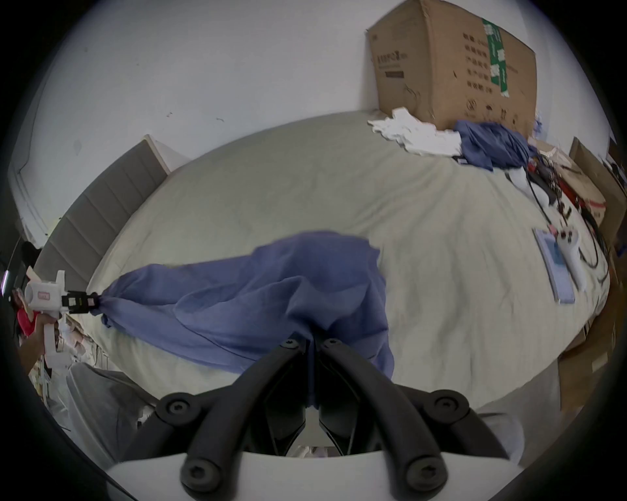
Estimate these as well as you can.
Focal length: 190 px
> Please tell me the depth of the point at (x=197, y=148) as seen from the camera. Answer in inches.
The distance between the lens and the point at (x=197, y=148) is 39.2 in.
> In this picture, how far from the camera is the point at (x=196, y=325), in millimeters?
From where the picture was taken, the point at (x=196, y=325) is about 197 mm away.
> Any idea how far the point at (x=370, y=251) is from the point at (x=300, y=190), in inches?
Between the point at (x=370, y=251) and the point at (x=300, y=190), the distance is 7.7 in.
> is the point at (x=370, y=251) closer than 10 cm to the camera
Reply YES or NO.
NO
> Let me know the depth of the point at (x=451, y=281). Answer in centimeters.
From the lens, the point at (x=451, y=281) is about 17.1 cm away.
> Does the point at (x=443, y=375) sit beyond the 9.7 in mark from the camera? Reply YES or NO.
NO
